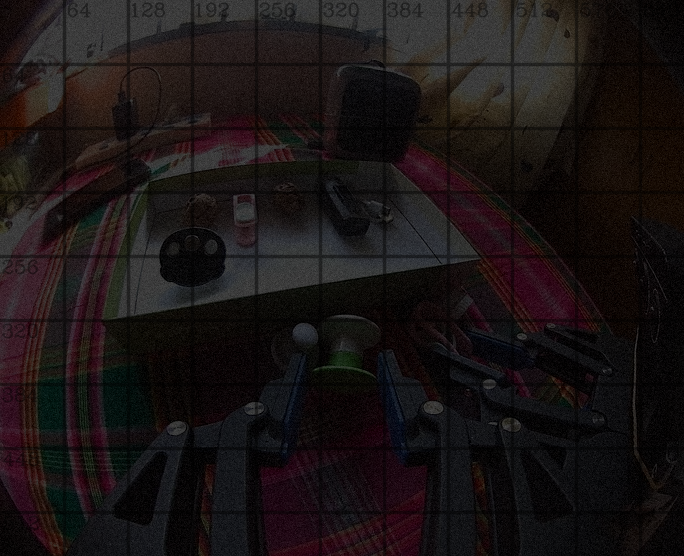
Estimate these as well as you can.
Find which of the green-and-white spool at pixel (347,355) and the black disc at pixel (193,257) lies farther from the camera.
black disc
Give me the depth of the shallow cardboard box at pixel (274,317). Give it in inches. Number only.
5.3
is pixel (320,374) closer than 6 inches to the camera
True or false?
True
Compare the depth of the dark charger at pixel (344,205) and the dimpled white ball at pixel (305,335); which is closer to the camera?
dimpled white ball
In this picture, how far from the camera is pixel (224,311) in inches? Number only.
4.6
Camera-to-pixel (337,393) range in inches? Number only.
5.2
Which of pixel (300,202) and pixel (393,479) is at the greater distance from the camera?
pixel (300,202)
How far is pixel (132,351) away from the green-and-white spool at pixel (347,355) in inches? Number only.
4.8
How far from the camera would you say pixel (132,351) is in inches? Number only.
4.4
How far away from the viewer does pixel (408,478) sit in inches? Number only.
4.2
